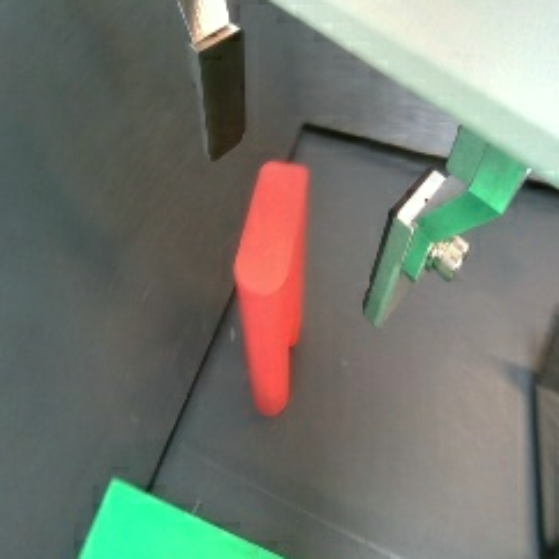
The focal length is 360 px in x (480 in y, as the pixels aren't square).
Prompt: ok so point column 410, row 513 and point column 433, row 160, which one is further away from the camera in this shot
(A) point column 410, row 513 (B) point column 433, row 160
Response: B

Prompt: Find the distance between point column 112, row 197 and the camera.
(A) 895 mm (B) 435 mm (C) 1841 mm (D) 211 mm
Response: D

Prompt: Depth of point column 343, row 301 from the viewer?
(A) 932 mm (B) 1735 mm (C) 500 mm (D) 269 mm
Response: D

